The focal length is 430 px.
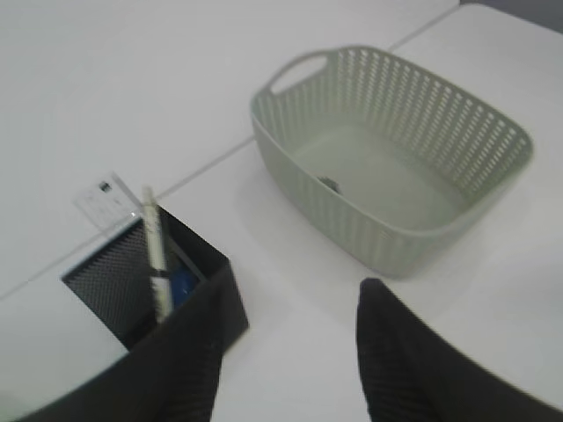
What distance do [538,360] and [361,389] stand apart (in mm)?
129

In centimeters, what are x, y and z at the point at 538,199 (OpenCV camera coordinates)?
(23.4, 0.2, 39.8)

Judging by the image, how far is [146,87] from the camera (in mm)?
536

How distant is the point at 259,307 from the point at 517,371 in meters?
0.19

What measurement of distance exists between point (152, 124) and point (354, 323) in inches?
12.33

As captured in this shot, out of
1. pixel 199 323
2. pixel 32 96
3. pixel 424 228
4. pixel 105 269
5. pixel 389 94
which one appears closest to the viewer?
pixel 199 323

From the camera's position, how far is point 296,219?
40.0 cm

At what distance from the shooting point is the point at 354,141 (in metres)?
0.46

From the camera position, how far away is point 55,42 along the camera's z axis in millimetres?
609

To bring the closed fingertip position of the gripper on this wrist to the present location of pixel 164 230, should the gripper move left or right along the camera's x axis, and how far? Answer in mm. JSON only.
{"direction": "left", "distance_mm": 77}

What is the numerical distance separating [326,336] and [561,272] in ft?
0.65

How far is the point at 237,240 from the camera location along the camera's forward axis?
39.0cm

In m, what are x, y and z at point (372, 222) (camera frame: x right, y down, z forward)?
(0.060, 0.017, 0.287)

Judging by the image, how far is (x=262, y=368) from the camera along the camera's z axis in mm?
319

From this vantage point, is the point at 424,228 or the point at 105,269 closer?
the point at 105,269

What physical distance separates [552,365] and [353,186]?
21.1 cm

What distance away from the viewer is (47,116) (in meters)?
0.51

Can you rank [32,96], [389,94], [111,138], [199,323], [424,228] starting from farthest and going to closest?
[32,96] > [111,138] > [389,94] > [424,228] > [199,323]

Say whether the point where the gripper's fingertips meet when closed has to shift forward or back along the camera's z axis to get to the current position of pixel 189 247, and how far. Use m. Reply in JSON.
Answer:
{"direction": "forward", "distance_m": 0.159}

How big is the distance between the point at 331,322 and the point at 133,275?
0.15 m

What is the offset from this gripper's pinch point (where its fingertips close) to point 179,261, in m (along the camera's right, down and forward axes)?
(-0.071, 0.012, 0.173)

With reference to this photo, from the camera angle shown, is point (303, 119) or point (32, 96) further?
point (32, 96)

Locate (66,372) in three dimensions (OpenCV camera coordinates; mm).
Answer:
(-161, 131, 326)

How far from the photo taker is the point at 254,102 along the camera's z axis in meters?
0.37

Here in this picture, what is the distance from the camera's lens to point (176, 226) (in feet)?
0.92

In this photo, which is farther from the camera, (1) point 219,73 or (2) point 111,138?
(1) point 219,73

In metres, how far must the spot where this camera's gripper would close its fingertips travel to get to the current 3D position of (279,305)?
0.23
